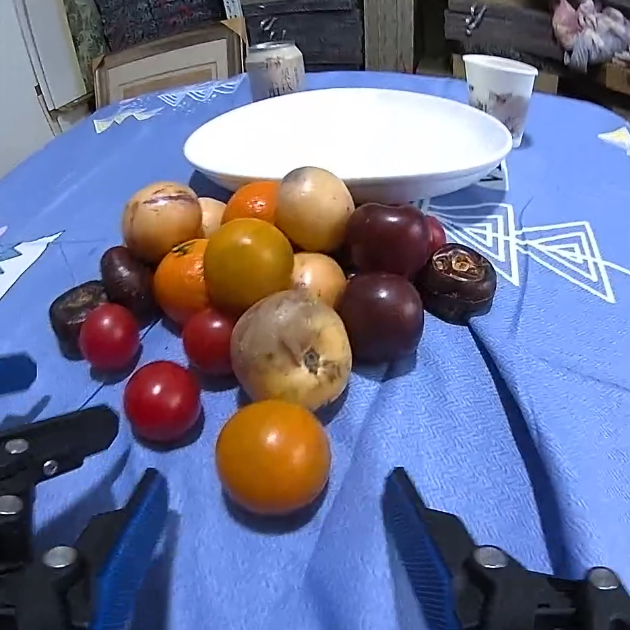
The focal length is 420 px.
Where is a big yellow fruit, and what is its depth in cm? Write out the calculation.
Location: (246, 257)
Opposite edges: (206, 282), (287, 239)
Size in pixels = √((287 − 206)² + (282 − 239)²) = 92 px
Actual size ≈ 3.7 cm
Depth = focal length × actual size / size in pixels = 420 × 3.7 / 92 = 16.9 cm
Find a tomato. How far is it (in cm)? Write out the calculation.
Location: (160, 403)
Opposite edges: (162, 361), (162, 442)
Size in pixels = 442 − 361 = 81 px
Actual size ≈ 3.1 cm
Depth = focal length × actual size / size in pixels = 420 × 3.1 / 81 = 16.1 cm
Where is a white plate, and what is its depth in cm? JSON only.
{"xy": [396, 145], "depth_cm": 30.1}
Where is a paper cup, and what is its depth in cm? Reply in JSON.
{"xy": [501, 84], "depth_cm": 26.0}
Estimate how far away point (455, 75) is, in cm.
97.8
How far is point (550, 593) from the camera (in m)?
0.062
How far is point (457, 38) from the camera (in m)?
0.872
